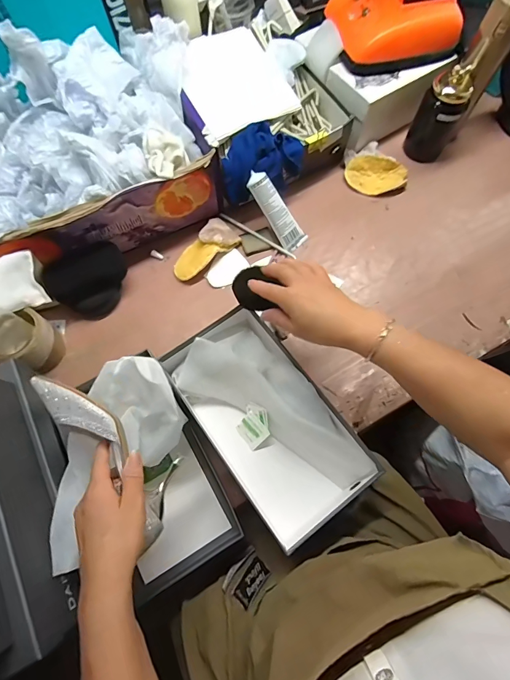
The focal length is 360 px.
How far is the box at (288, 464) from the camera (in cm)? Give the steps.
Opposite edges: (210, 327), (335, 513)
Actual size ≈ 32.1 cm
Size in pixels = √((335 − 210)² + (513 − 327)²) = 224 px
Distance = focal length × actual size ÷ size in pixels = 360 × 32.1 ÷ 224 = 51.6 cm
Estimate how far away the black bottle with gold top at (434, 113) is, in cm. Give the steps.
Opposite edges: (467, 65), (418, 162)
Actual size ≈ 20.3 cm
Size in pixels = √((467 − 418)² + (162 − 65)²) = 109 px
Distance = focal length × actual size ÷ size in pixels = 360 × 20.3 ÷ 109 = 67.0 cm
